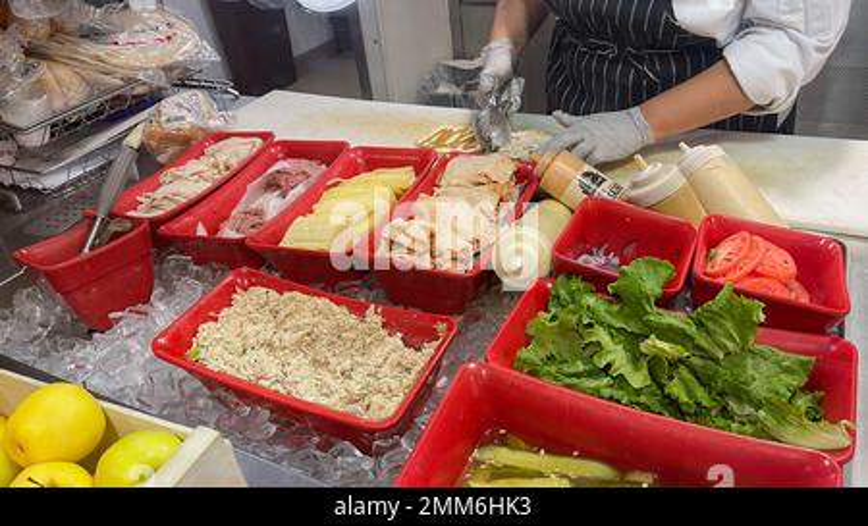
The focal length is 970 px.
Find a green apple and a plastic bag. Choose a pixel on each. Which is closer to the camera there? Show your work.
Green apple: at (135, 459), depth: about 76.3 cm
Plastic bag: at (134, 47), depth: about 135.5 cm
Compare the depths: 76.3 < 135.5
Answer: green apple
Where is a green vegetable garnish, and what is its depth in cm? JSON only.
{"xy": [678, 359], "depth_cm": 82.1}
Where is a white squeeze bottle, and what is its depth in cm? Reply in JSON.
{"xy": [724, 185], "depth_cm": 101.7}
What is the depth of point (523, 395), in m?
0.820
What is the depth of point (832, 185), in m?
1.126
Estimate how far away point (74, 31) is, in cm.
136.9
